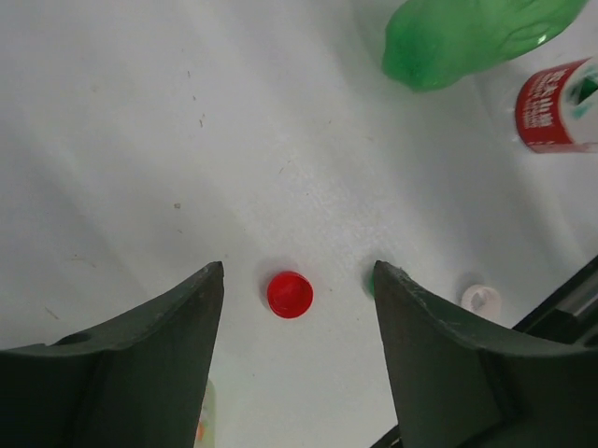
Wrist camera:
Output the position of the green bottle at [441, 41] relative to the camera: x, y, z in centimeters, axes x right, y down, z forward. (7.7, -10.2, 20.0)
